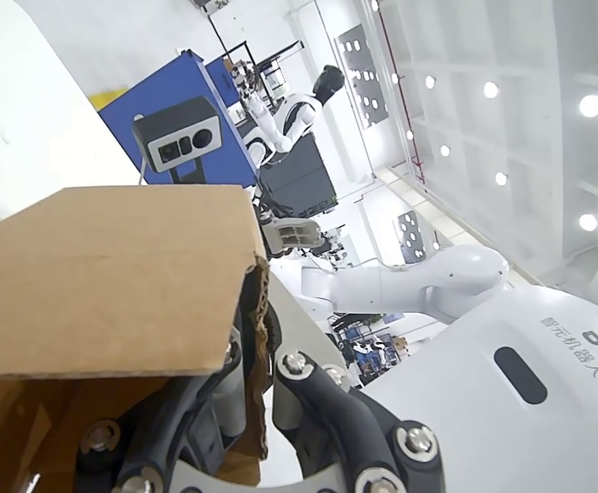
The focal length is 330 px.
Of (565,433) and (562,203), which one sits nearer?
(565,433)

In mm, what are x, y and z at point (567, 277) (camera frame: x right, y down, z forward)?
(3852, 449, 4962)

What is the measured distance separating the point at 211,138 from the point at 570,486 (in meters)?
0.434

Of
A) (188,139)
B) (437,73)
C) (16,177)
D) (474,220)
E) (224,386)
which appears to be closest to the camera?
(224,386)

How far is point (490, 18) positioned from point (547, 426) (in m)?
5.319

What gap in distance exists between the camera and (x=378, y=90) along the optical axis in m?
6.731

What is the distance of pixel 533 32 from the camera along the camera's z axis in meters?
3.824

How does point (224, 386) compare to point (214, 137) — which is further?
point (214, 137)

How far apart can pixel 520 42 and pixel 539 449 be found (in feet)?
16.615

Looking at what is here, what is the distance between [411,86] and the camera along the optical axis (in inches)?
252.55

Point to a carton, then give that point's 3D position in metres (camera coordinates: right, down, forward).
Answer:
[57,292], at (-0.057, 0.011, 0.069)

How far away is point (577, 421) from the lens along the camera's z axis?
0.295 metres

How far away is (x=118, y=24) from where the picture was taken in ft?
10.075

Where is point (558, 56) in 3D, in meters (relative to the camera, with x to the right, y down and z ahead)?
(2.701, -1.975, 3.664)

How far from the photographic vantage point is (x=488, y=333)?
0.400 metres

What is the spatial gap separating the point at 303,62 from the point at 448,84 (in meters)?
2.533

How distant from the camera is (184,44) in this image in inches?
188.45

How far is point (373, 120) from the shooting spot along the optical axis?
683.3cm
